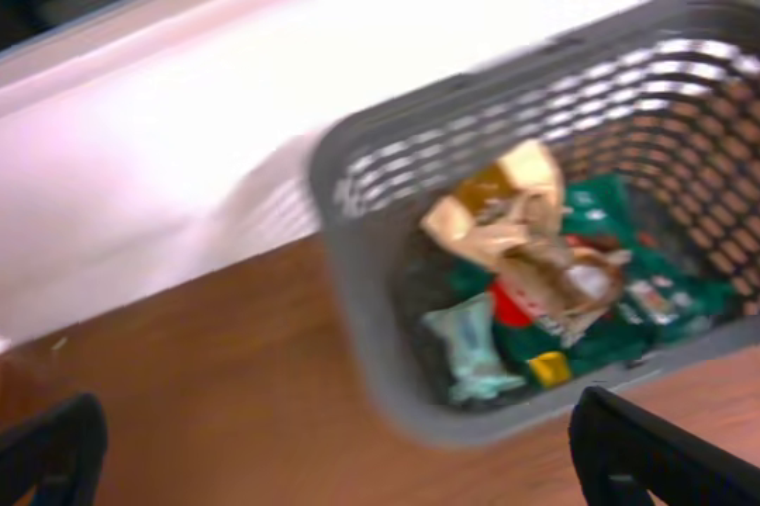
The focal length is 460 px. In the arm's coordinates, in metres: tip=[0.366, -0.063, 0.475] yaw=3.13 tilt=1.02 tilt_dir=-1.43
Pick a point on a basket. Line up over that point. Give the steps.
Basket: pixel (349, 267)
Spot straight below the gripper: below the image
Error right in the image ~ -0.051 m
Error up in the image ~ 0.157 m
Image right, in the arm's axes = (cos(yaw), sin(yaw)) = (cos(3.13), sin(3.13)) = (-1.000, 0.012)
Image up, in the arm's axes = (-sin(yaw), cos(yaw)) = (-0.012, -1.000)
Move = error right * image right + error up * image up = -0.051 * (-1.000, 0.012) + 0.157 * (-0.012, -1.000) = (0.049, -0.158) m
Goal = tip + move = (0.366, -0.063) + (0.049, -0.158) = (0.415, -0.221) m
Distance to move = sqrt(0.049**2 + (-0.158)**2) = 0.165 m
Lined up before moving (within 0.02 m)? 0.165 >= 0.02, so no
